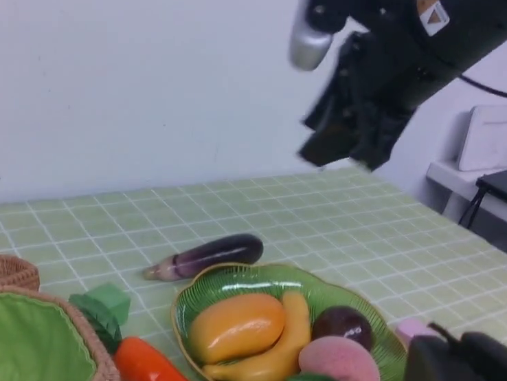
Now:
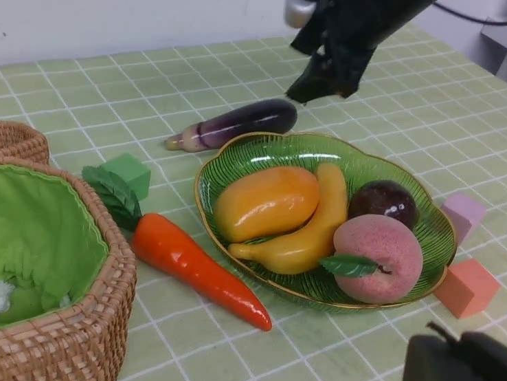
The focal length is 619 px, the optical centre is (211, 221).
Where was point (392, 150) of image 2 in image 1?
[350, 279]
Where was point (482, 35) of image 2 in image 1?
[427, 178]
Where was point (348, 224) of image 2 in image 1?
[311, 345]
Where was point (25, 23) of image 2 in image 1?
[18, 168]
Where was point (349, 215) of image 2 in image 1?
[312, 337]
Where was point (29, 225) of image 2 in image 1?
[21, 347]
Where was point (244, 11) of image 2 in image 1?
[214, 157]
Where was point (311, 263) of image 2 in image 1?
out of view
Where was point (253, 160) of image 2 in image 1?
[224, 288]
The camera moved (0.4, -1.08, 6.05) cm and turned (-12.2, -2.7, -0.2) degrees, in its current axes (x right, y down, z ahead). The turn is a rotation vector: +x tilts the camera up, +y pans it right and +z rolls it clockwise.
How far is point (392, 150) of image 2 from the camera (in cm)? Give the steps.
In image 1: (350, 279)
Lens distortion: small
Without the rotation = (350, 279) rotated by (12.2, 2.7, 0.2) degrees = (382, 147)
Shift in x = 382 - 392 = -10 px
Pixels from centre = 382 - 211 = 171 px
Depth = (focal length * move right - pixels from centre * move ahead) / shift = (619 * 0.4 - 171 * 6.05) / (-10) = (247.6 - 1034.55) / (-10) = -786.95 / (-10) = 78.7 cm
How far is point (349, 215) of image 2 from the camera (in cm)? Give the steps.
In image 1: (312, 337)
Lens distortion: small
Without the rotation = (312, 337) rotated by (12.2, 2.7, 0.2) degrees = (340, 205)
Shift in y = 205 - 215 = -10 px
Pixels from centre = 205 - 221 = -16 px
Depth = (focal length * move down - pixels from centre * move ahead) / shift = (619 * (-1.08) - (-16) * 6.05) / (-10) = (-668.52 - (-96.8)) / (-10) = -571.72 / (-10) = 57.2 cm
